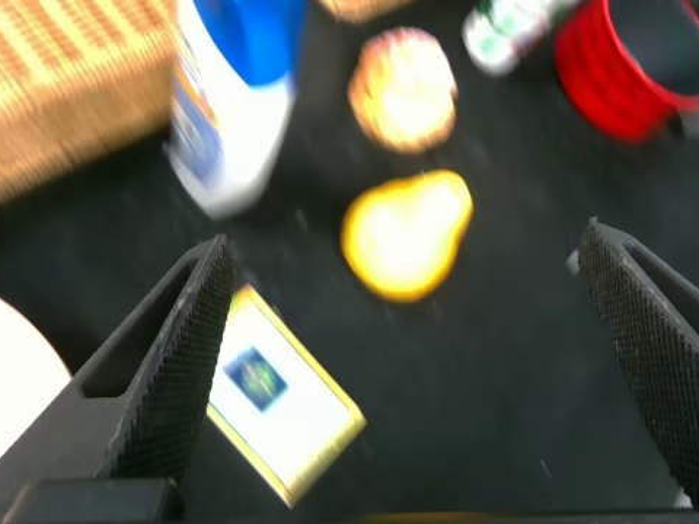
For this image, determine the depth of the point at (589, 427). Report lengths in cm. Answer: about 34.2 cm
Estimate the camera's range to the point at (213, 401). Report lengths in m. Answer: about 0.246 m
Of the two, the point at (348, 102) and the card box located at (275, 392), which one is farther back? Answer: the point at (348, 102)
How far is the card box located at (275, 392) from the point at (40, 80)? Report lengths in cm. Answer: about 18.7 cm
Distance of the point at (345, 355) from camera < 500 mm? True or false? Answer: true
